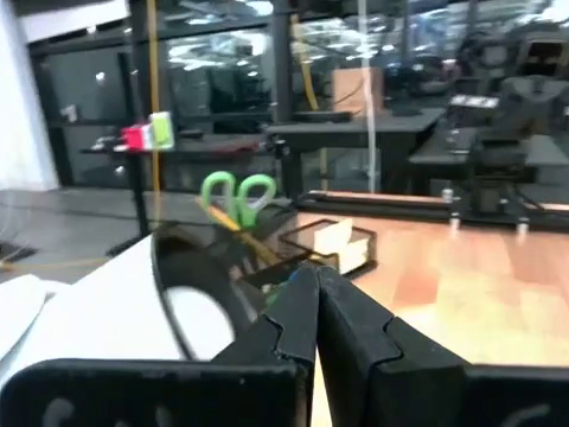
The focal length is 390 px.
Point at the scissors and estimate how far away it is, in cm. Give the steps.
Position in the image: (243, 211)
Opposite edges: (209, 175), (265, 207)
Span in the image = sqrt((265 - 209)^2 + (207 - 175)^2) = 64 px
Actual span ≈ 7.4 cm
Distance from the camera = focal length * actual span / span in the image = 390 * 7.4 / 64 = 45.1 cm
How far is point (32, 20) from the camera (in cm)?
408.4
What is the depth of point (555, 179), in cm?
87.4
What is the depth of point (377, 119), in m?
1.192
